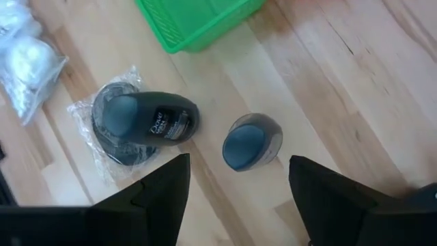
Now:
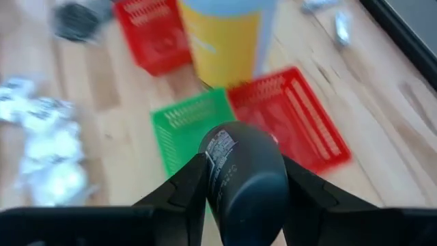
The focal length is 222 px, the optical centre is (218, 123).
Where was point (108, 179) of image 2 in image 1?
[81, 50]
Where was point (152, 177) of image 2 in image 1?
[132, 33]
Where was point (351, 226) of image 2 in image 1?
on the gripper
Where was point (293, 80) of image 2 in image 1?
out of view
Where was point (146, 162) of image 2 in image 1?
[119, 17]
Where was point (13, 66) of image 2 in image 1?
out of view
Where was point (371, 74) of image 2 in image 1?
out of view
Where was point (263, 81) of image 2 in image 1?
out of view
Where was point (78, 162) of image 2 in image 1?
[37, 35]
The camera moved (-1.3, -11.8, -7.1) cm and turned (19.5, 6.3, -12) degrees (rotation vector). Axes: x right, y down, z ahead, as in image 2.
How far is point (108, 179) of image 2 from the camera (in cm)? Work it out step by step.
In image 1: (81, 50)
Lens distortion: small
Without the rotation = (81, 50) rotated by (-19.5, -6.3, 12) degrees = (68, 96)
Disparity in y = 96 - 179 = -83 px
Pixels from centre = 96 - 123 = -27 px
Depth = (focal length · move down - pixels from centre · move ahead) / disparity = (222 · (-11.8) - (-27) · (-7.1)) / (-83) = (-2619.6 - 191.7) / (-83) = -2811.3 / (-83) = 33.9 cm
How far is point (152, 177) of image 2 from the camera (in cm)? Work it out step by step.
In image 1: (132, 33)
Lens distortion: small
Without the rotation = (132, 33) rotated by (-19.5, -6.3, 12) degrees = (124, 93)
Disparity in y = 93 - 177 = -84 px
Pixels from centre = 93 - 123 = -30 px
Depth = (focal length · move down - pixels from centre · move ahead) / disparity = (222 · (-11.8) - (-30) · (-7.1)) / (-84) = (-2619.6 - 213) / (-84) = -2832.6 / (-84) = 33.7 cm
